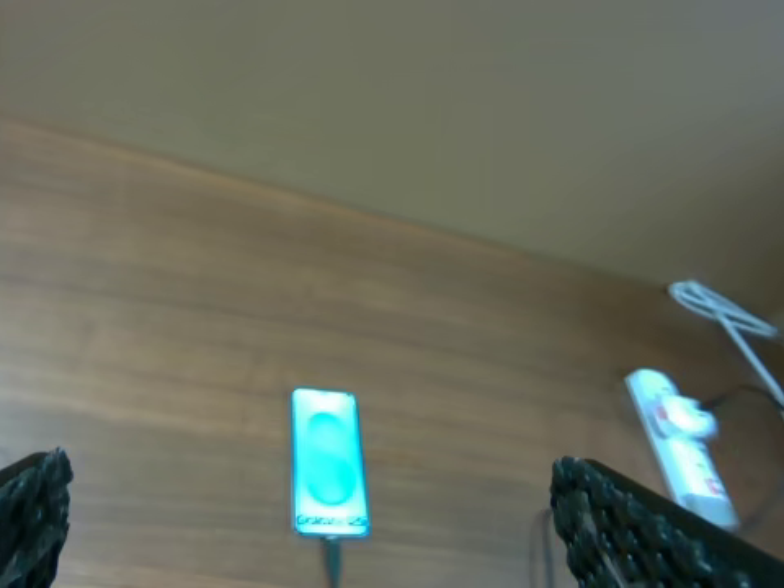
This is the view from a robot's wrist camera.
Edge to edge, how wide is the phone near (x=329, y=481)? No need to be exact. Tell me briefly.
The physical width of the phone near (x=329, y=481) comes out to 0.07 m.
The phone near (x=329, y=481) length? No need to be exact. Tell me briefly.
End to end, the phone near (x=329, y=481) spans about 0.14 m.
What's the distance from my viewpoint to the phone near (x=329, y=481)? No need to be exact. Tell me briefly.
The phone near (x=329, y=481) sits 0.50 m from the camera.
